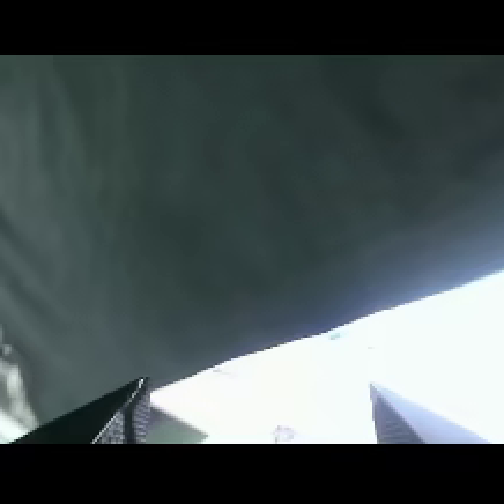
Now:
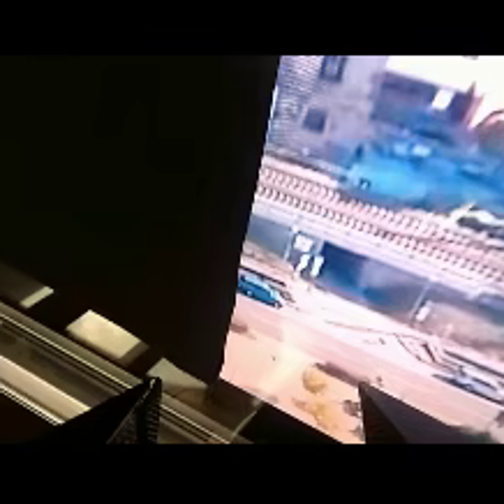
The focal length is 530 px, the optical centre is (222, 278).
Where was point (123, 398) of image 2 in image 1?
on the gripper
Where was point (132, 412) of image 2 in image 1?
on the gripper
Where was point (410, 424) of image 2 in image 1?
on the gripper
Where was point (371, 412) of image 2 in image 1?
on the gripper
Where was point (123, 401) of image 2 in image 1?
on the gripper
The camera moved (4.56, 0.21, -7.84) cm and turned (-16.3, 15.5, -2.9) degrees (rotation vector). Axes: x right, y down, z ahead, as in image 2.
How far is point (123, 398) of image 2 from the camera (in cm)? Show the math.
Same point in image 1: it moves with the camera, so can't triangulate
Depth by eye ≈ 17.3 cm
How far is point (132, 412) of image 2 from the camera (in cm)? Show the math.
Same point in image 1: it moves with the camera, so can't triangulate
Depth by eye ≈ 16.7 cm
